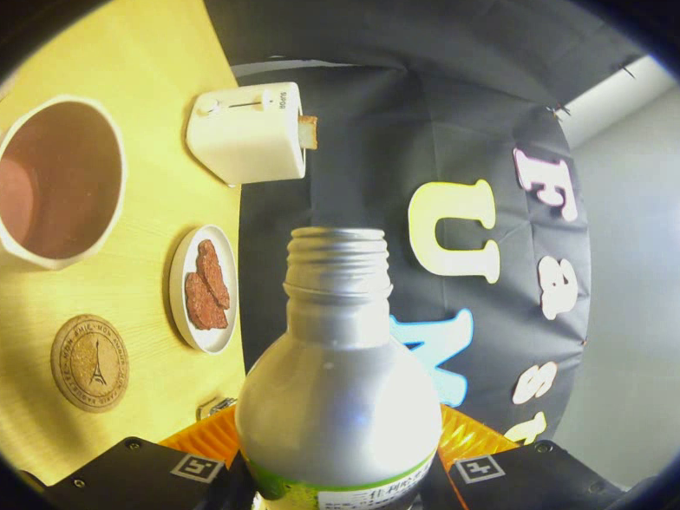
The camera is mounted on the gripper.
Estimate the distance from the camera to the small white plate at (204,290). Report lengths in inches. 15.3
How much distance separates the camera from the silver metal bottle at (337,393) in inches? 2.5
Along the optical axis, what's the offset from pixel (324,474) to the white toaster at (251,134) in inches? 11.8
